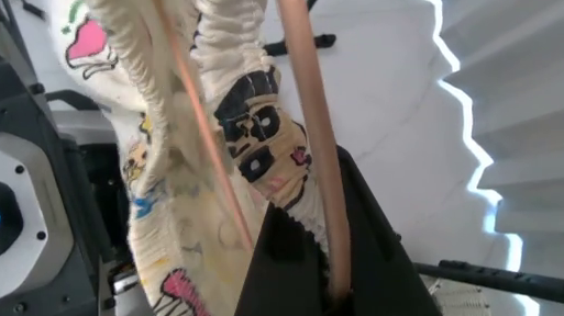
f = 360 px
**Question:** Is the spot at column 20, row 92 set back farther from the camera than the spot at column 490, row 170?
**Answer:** no

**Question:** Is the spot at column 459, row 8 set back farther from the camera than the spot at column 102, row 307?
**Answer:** yes

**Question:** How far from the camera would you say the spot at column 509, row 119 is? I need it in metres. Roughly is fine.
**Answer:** 1.2 meters

